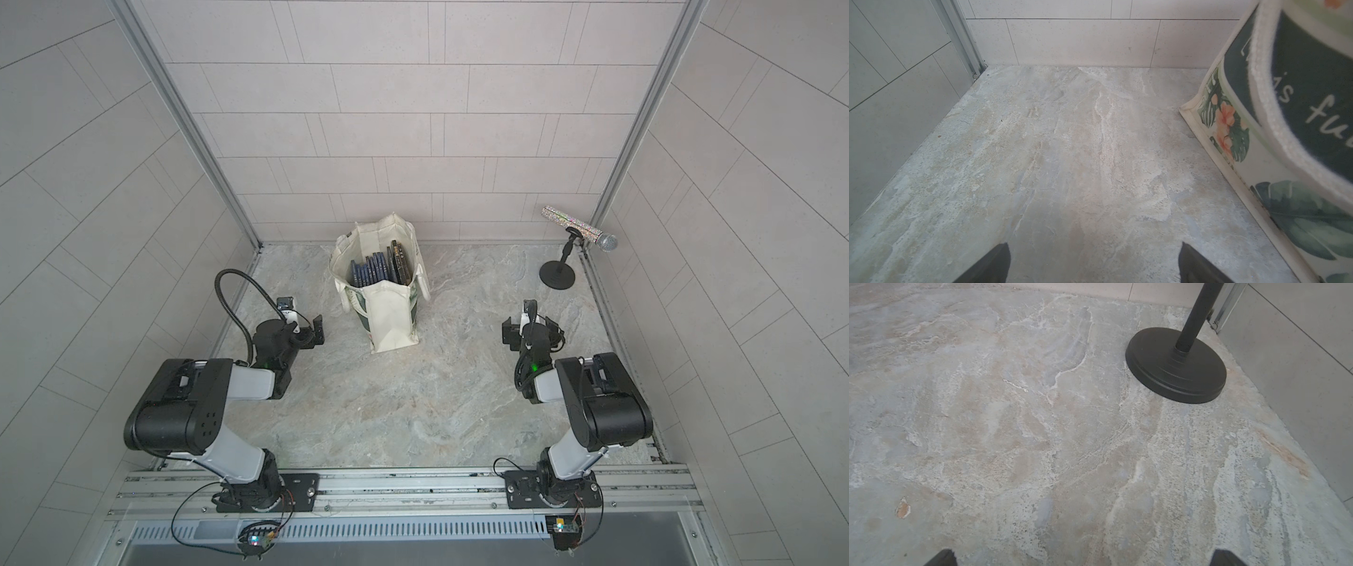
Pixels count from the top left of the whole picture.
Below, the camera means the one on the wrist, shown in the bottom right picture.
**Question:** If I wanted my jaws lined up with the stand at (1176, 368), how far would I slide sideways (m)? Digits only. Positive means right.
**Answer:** 0.10

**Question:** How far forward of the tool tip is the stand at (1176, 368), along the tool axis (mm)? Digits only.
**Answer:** 204

